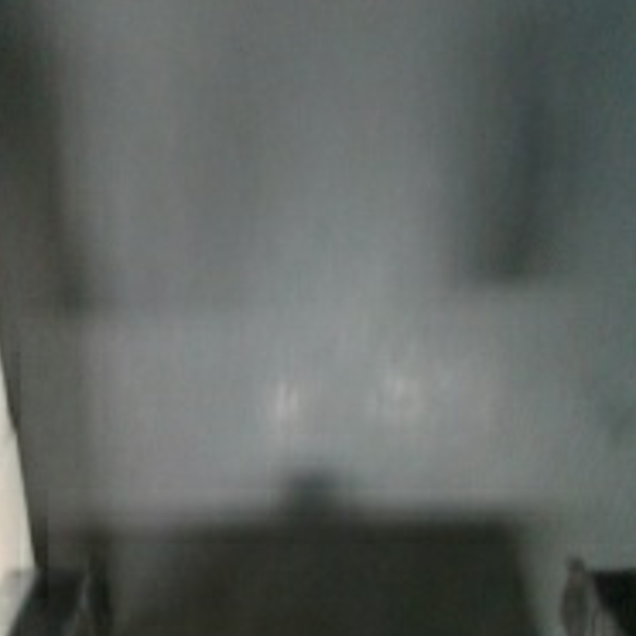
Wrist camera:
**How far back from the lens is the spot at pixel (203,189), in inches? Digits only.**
3.6

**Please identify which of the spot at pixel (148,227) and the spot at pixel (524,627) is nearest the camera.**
spot at pixel (148,227)

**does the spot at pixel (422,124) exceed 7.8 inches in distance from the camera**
No.

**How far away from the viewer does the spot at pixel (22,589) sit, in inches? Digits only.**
2.8

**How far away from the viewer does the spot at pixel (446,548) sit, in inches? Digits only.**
4.7

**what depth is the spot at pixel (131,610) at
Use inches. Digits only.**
4.7

